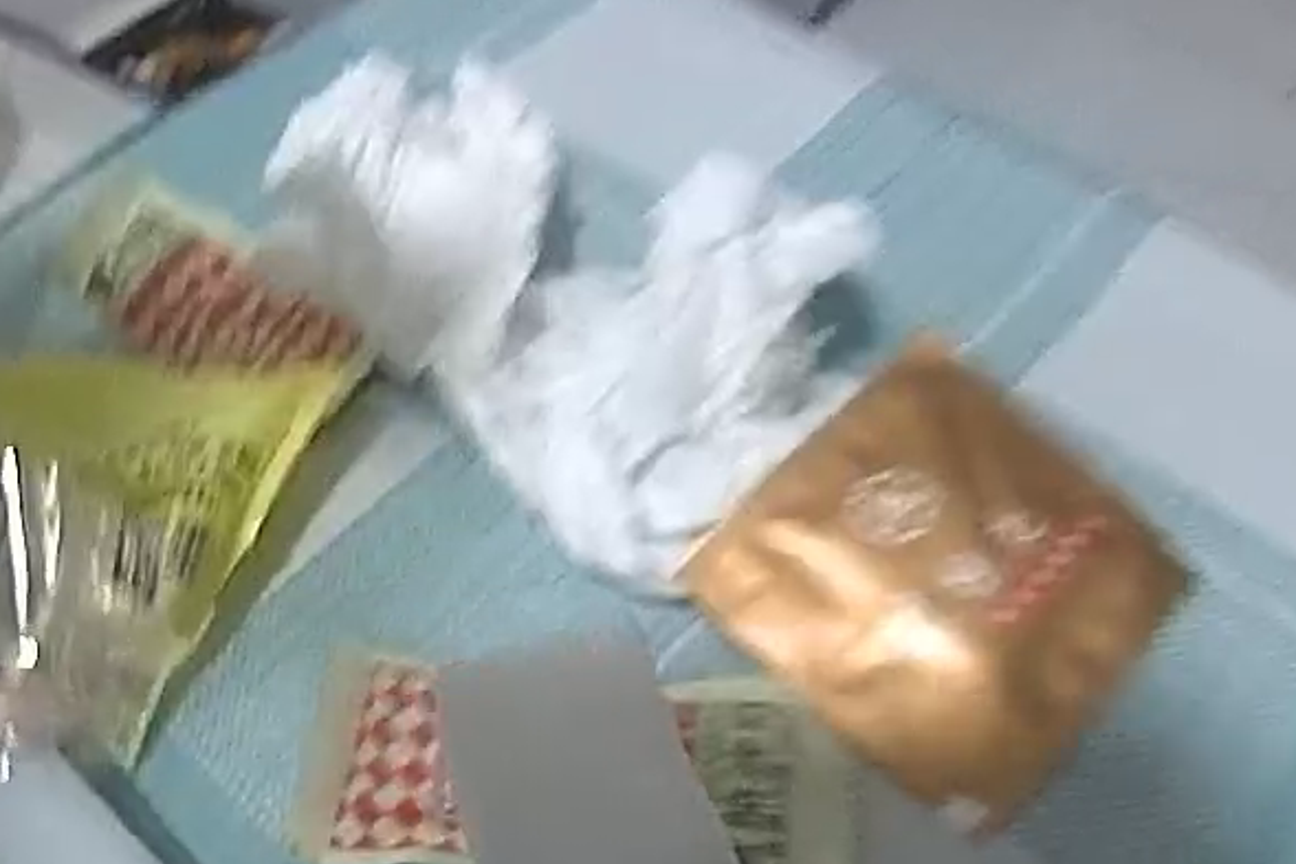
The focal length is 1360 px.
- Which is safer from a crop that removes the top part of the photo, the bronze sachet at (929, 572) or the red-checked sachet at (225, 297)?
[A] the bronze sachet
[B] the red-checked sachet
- A
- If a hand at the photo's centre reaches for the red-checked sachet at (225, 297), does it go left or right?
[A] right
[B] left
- B
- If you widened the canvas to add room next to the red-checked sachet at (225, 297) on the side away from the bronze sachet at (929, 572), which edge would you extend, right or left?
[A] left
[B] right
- A
